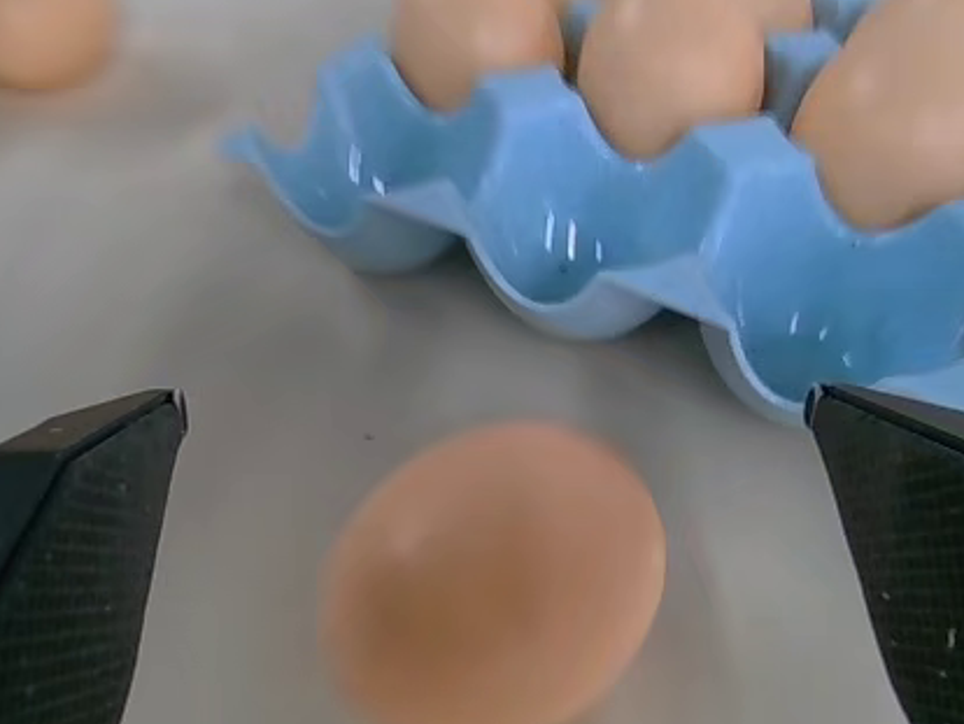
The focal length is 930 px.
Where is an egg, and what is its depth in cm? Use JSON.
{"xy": [494, 580], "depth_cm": 11.2}
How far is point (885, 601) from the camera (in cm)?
8.6
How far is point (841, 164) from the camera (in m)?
0.180
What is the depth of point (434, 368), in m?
0.182
